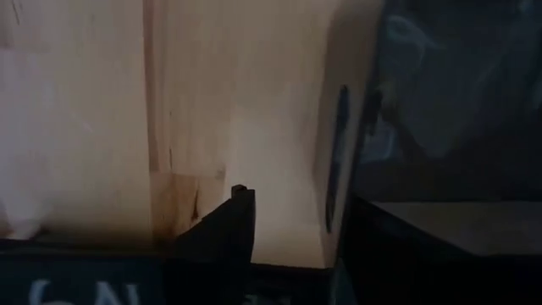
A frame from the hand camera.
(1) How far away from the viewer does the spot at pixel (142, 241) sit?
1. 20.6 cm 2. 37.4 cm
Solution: 1.
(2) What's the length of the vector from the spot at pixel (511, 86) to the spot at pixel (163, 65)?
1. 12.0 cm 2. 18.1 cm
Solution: 2.
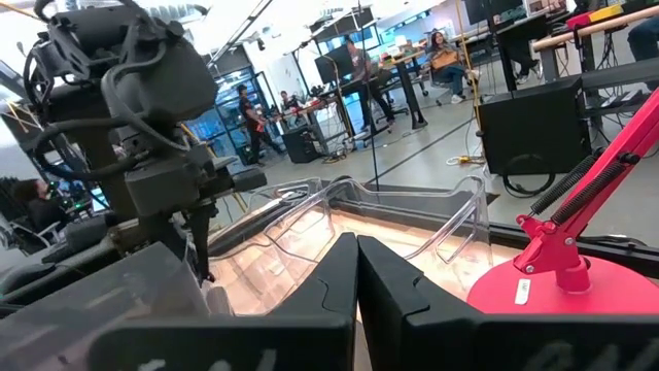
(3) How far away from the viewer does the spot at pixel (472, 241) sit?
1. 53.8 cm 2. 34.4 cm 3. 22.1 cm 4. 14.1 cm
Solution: 2.
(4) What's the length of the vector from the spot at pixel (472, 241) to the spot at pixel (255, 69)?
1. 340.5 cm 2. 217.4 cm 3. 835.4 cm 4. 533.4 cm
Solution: 4.
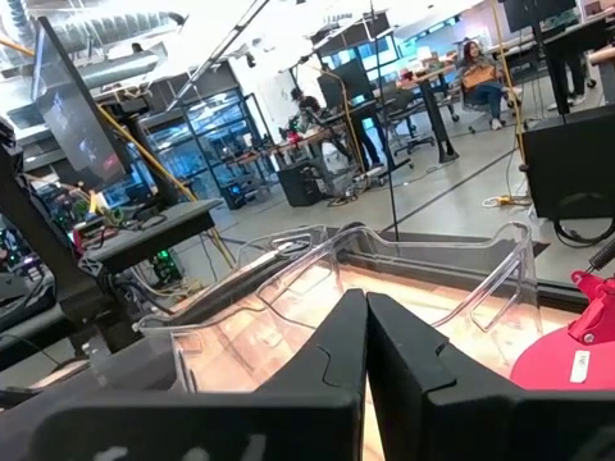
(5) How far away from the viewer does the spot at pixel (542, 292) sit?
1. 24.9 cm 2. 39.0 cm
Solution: 2.
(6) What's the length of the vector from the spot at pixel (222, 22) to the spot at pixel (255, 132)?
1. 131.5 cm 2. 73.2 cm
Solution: 1.
